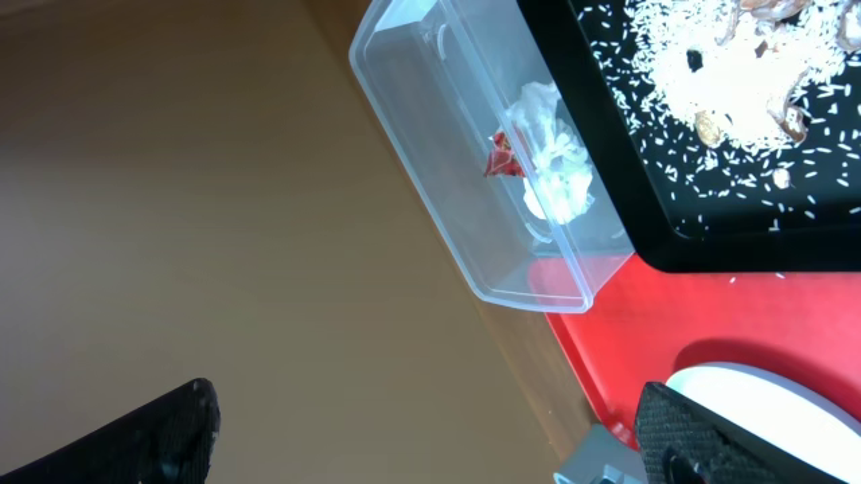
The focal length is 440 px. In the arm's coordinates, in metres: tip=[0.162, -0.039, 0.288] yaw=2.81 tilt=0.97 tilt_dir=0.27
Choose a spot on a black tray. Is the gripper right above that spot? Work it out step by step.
Black tray: at (728, 242)
Spot straight below the gripper: right of the image
Offset right in the image ≈ 0.014 m, after correcting for the viewing angle (in raw pixels, the point is left of the landing spot)
Offset up in the image ≈ -0.172 m
Image right, in the arm's axes = (cos(yaw), sin(yaw)) = (cos(2.81), sin(2.81)) = (-0.946, 0.326)
Image up, in the arm's axes = (-sin(yaw), cos(yaw)) = (-0.326, -0.946)
Move = offset right * image right + offset up * image up = 0.014 * (-0.946, 0.326) + (-0.172) * (-0.326, -0.946) = (0.043, 0.167) m
Goal = tip + move = (0.162, -0.039) + (0.043, 0.167) = (0.205, 0.128) m
Length of the move = sqrt(0.043^2 + 0.167^2) = 0.172 m
Lined up (within 0.02 m)? 0.172 >= 0.02, so no
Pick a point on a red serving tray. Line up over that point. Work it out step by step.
Red serving tray: at (667, 321)
Spot straight below the gripper: right of the image
Offset right in the image ≈ 0.021 m, after correcting for the viewing angle (in raw pixels, the point is left of the landing spot)
Offset up in the image ≈ -0.298 m
Image right, in the arm's axes = (cos(yaw), sin(yaw)) = (cos(2.81), sin(2.81)) = (-0.946, 0.326)
Image up, in the arm's axes = (-sin(yaw), cos(yaw)) = (-0.326, -0.946)
Move = offset right * image right + offset up * image up = 0.021 * (-0.946, 0.326) + (-0.298) * (-0.326, -0.946) = (0.077, 0.289) m
Goal = tip + move = (0.162, -0.039) + (0.077, 0.289) = (0.239, 0.250) m
Length of the move = sqrt(0.077^2 + 0.289^2) = 0.299 m
Lined up already (within 0.02 m)? 0.299 >= 0.02, so no
